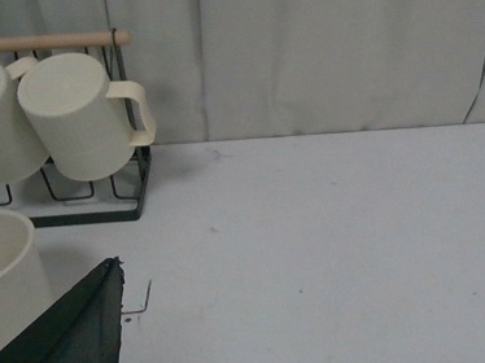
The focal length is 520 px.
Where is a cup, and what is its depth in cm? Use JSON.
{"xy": [69, 99], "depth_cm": 42.8}
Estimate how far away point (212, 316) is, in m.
0.419
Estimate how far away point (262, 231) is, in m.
0.512
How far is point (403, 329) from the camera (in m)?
0.403
